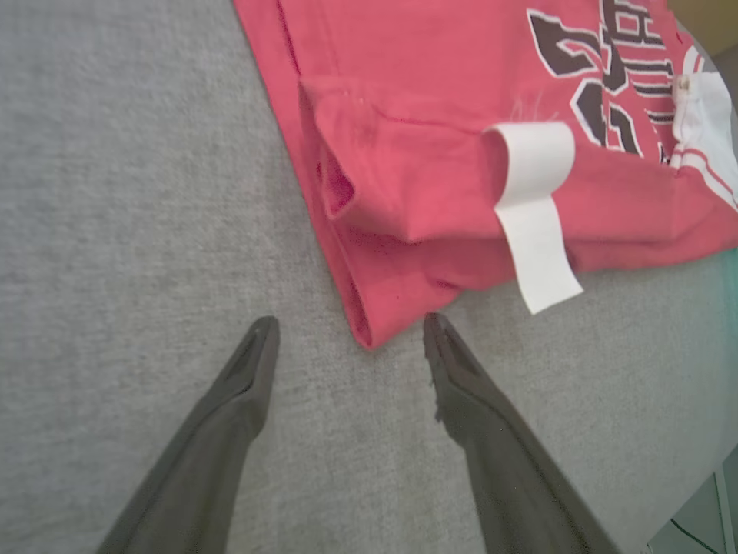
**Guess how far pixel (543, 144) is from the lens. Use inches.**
About 4.4 in from the camera.

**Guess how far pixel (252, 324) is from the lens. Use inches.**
About 3.8 in from the camera.

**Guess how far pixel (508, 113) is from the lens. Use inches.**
About 6.3 in from the camera.

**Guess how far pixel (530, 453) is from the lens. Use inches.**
About 2.6 in from the camera.

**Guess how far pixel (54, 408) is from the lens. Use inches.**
About 3.0 in from the camera.

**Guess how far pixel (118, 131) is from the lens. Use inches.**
About 3.6 in from the camera.

